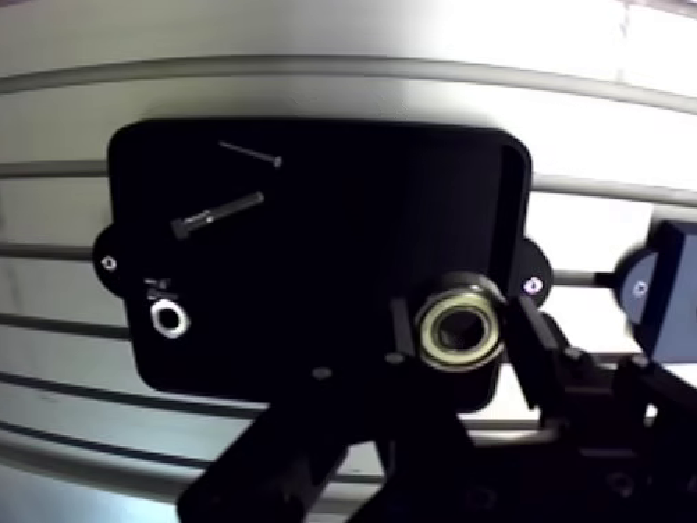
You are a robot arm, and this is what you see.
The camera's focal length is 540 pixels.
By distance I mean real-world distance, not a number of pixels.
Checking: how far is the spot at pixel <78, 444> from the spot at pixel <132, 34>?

286 mm

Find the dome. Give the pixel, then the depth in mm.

This photo doesn't show any dome.

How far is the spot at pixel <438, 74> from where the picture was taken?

234 mm

